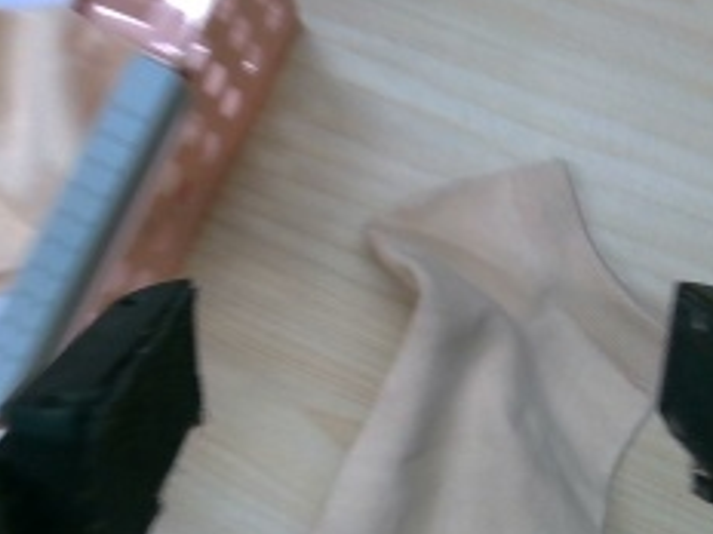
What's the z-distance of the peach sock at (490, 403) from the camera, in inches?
The peach sock at (490, 403) sits about 7.5 in away.

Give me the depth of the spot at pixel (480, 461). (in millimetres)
It's 193 mm away.

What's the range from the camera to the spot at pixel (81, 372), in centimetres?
Its depth is about 7.2 cm.

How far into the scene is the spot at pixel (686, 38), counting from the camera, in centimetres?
That's 20.9 cm.

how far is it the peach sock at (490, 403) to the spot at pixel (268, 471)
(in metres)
It comes to 0.070 m.

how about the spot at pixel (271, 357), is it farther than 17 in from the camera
no

